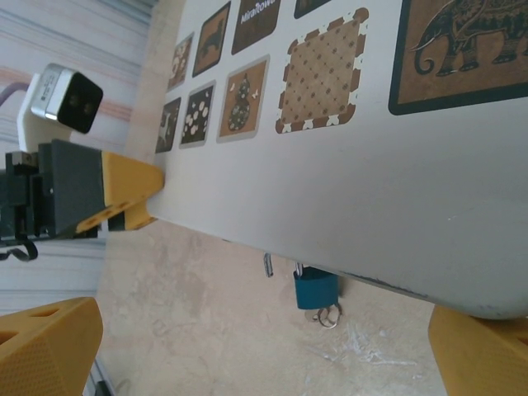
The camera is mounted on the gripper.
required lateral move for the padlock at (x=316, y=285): Right
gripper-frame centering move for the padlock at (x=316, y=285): Right: 1 inch / down: 2 inches
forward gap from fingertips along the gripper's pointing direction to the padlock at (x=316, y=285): 3 inches
